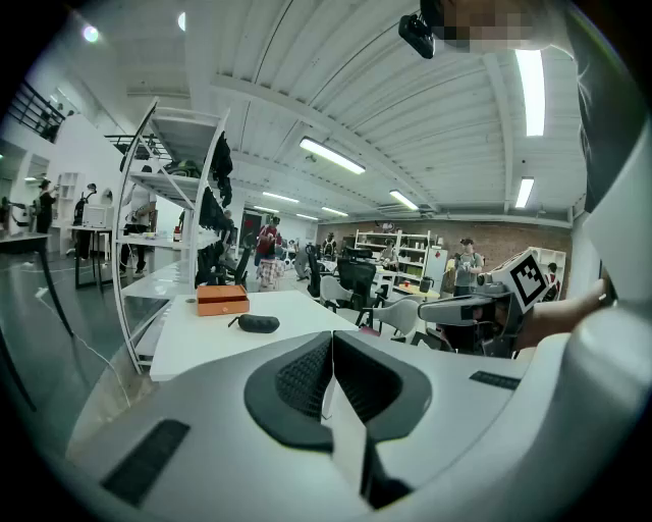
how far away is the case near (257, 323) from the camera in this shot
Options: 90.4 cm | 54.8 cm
54.8 cm
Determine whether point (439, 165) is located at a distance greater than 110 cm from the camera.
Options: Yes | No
Yes
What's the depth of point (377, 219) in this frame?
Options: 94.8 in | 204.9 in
204.9 in
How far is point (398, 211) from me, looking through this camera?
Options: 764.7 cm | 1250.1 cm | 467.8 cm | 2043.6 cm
467.8 cm
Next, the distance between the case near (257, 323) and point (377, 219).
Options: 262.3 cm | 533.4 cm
533.4 cm
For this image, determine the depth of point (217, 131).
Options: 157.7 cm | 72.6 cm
72.6 cm
